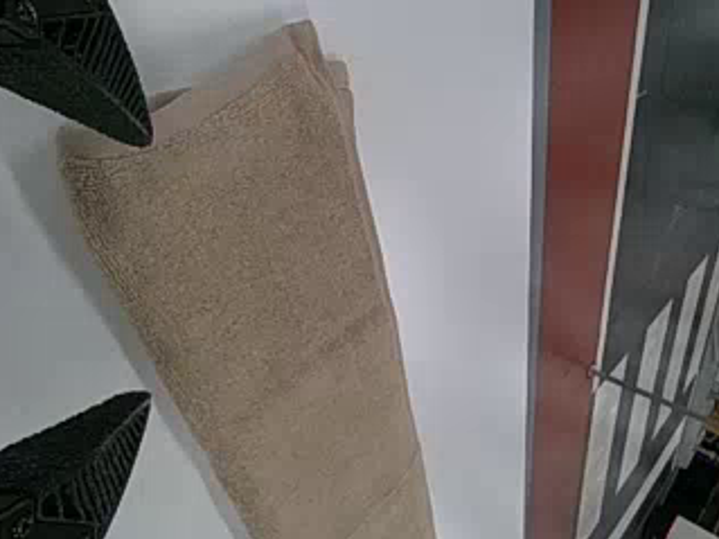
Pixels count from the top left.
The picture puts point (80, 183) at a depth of 20.8 cm.
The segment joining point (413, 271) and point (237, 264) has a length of 17.5 cm.
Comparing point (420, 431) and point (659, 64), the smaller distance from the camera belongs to point (420, 431).
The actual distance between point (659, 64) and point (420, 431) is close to 297.2 cm.
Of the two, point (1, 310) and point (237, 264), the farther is point (237, 264).
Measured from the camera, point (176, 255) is 24.4 cm away.
